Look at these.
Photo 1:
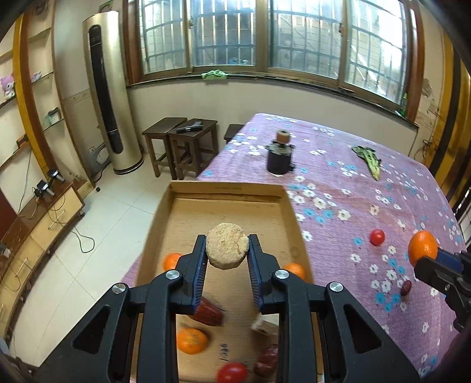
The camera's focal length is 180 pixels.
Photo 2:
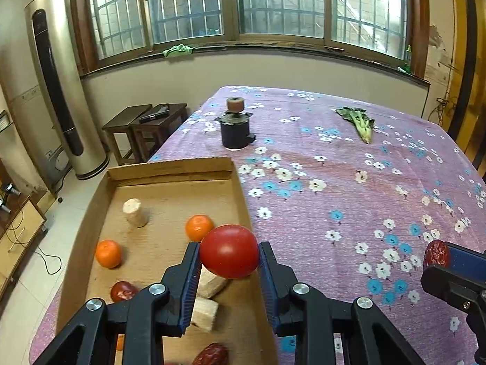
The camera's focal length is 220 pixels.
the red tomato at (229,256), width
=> 31 mm or so.
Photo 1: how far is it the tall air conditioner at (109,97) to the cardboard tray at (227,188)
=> roughly 1634 mm
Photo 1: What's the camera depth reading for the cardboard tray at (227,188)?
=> 312 mm from the camera.
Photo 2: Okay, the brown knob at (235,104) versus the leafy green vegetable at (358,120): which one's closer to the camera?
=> That's the brown knob.
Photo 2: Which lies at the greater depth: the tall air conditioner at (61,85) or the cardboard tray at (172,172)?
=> It's the tall air conditioner.
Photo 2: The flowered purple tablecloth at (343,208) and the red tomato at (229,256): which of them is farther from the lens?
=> The flowered purple tablecloth sits farther back.
